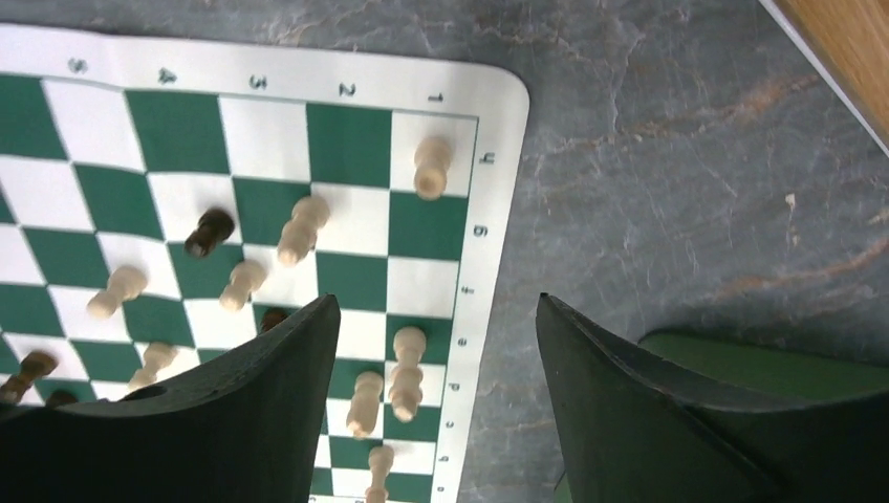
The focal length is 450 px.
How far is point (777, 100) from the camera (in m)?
0.191
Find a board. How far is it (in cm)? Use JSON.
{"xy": [158, 128], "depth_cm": 19.7}
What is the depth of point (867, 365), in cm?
26.7
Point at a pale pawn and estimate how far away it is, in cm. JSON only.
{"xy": [128, 280], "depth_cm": 23.2}
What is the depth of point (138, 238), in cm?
22.6
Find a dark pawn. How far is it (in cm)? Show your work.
Position in the image: (214, 230)
Edges: (188, 253), (227, 214)
Span in the image = √((227 - 188)² + (253 - 214)²) = 55 px
True span ≈ 2.7 cm
Depth = focal length × true span / span in the image = 450 × 2.7 / 55 = 22.1 cm
